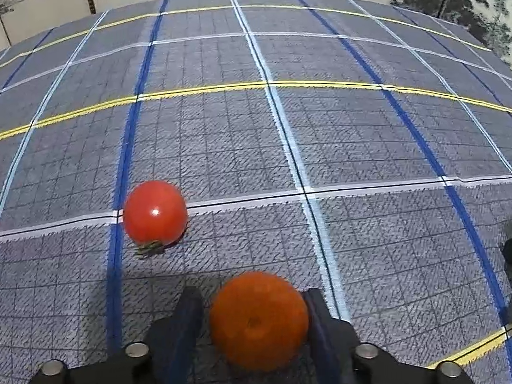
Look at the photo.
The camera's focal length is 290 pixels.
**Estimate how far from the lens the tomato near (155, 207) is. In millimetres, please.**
Around 121 mm

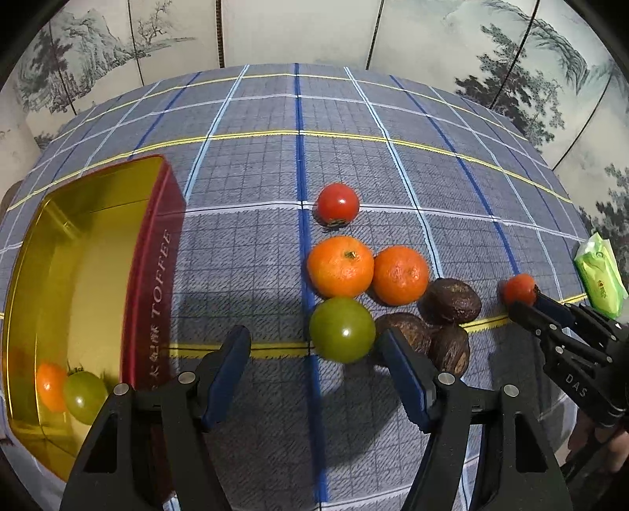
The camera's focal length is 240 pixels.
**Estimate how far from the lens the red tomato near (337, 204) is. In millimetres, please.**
Around 161 mm

